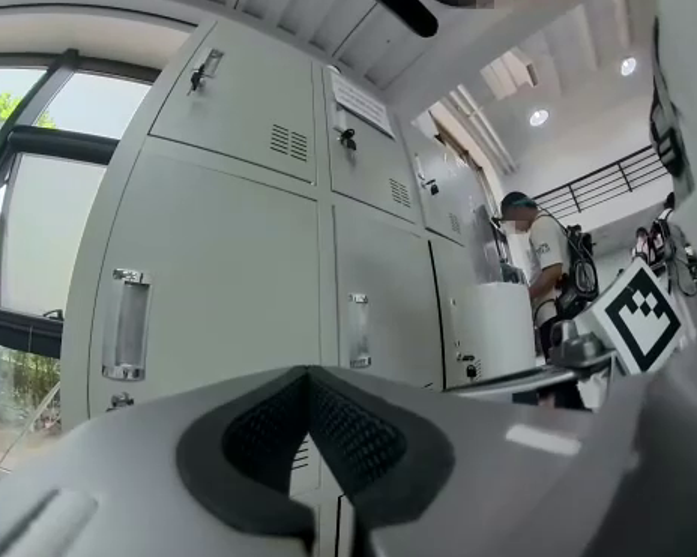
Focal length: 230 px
The segment joining the open door panel at <494, 326> and the surface at <388, 152> has a length of 25.1 inches.
Relative to the camera, the surface at <313, 53> sits at a depth of 42.7 inches.
The nearer to the camera, of the surface at <388, 152> and the open door panel at <494, 326>, is the surface at <388, 152>.
From where the picture was taken, the surface at <215, 347> is about 8.3 inches away.
The scene depth at the surface at <116, 126> is 25.5 inches.
The direct distance between the surface at <328, 243> and the surface at <116, 126> works out to 55.2 inches.
